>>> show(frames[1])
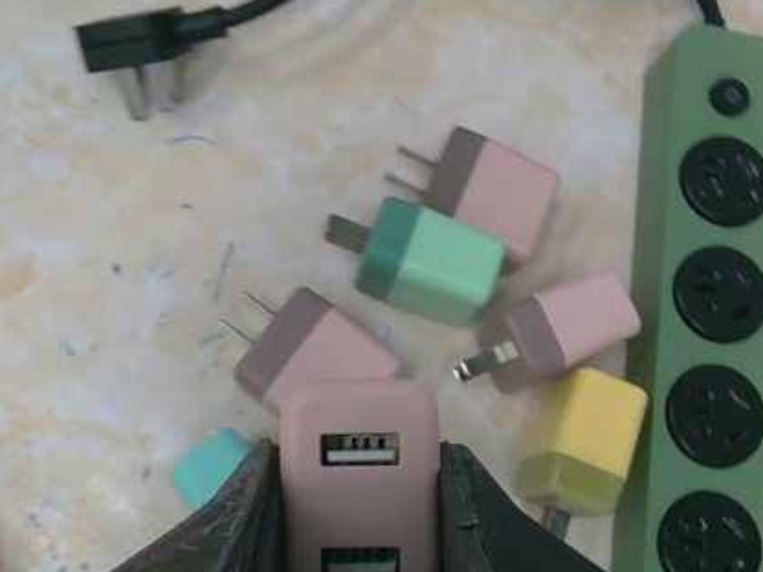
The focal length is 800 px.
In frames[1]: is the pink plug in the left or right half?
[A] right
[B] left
[A]

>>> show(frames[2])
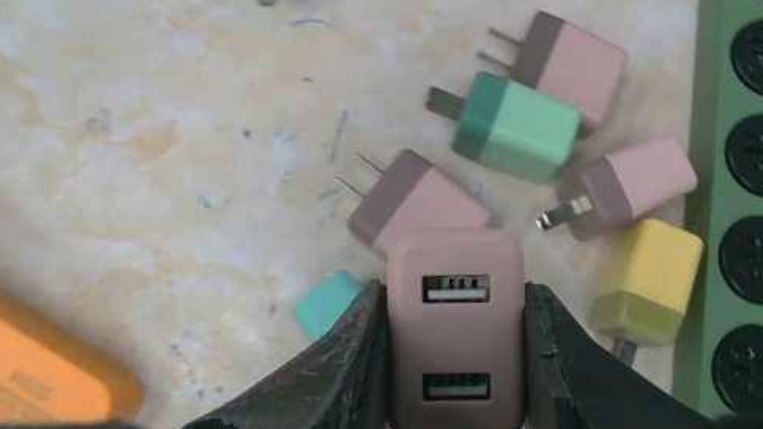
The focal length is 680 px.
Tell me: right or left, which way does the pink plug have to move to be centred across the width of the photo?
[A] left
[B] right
[A]

